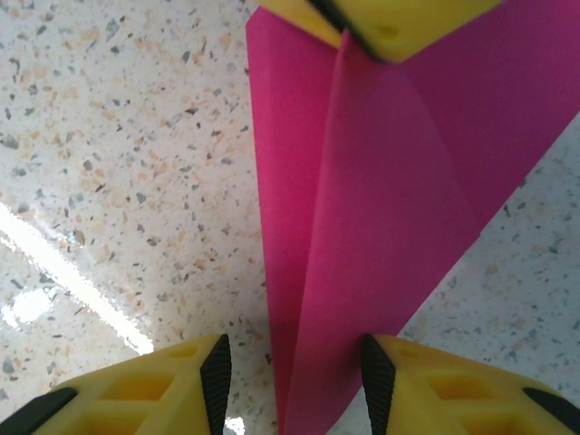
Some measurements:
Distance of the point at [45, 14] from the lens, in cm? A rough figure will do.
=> 9 centimetres.
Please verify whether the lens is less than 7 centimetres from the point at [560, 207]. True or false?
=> False.
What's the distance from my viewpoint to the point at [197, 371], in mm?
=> 69 millimetres.
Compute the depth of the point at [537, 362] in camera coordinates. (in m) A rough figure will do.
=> 0.11 metres.
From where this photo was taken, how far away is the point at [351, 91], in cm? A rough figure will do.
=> 9 centimetres.
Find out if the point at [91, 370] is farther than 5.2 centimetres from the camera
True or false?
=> True.
